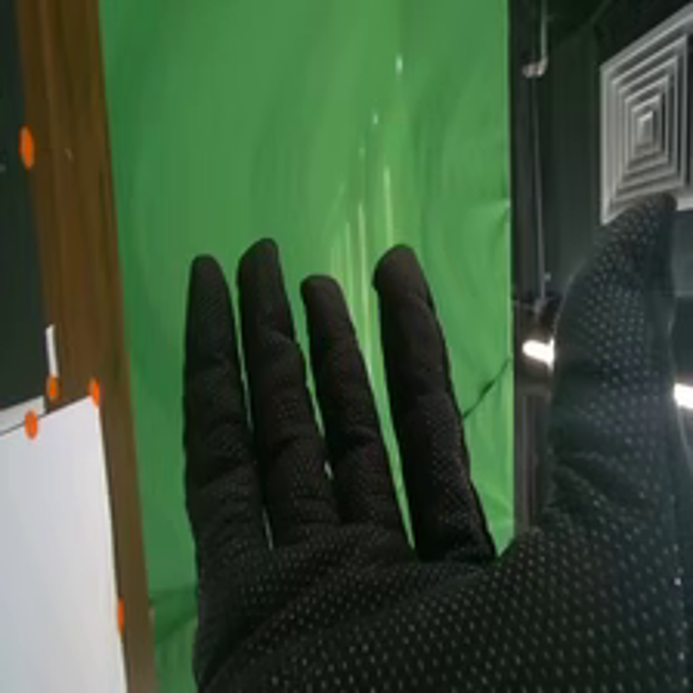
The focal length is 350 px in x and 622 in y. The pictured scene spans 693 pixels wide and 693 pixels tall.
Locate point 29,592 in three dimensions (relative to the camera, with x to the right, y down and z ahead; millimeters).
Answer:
(-244, 106, 265)

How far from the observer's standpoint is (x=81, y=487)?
33.3 centimetres

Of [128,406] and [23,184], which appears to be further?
[128,406]

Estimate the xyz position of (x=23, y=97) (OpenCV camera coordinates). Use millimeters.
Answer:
(-281, -119, 299)

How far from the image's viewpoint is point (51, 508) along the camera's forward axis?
0.292m

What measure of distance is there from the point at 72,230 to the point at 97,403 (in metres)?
0.102

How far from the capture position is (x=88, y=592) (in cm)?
33.2

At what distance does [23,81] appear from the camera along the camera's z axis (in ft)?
0.985

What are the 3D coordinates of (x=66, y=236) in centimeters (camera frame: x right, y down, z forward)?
(-27.8, -5.9, 33.9)

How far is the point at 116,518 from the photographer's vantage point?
387 millimetres

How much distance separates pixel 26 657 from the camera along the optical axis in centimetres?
25.8

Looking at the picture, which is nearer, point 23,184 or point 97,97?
point 23,184

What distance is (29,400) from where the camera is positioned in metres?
0.277

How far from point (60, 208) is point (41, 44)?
3.37 inches

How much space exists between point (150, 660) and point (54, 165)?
340 mm

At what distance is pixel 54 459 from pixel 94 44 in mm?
289

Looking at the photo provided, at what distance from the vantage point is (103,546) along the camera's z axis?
360 millimetres

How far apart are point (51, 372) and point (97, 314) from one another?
0.085 metres

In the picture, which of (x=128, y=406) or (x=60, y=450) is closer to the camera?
(x=60, y=450)

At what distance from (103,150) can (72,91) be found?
5.6 centimetres

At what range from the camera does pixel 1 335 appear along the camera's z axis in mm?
259
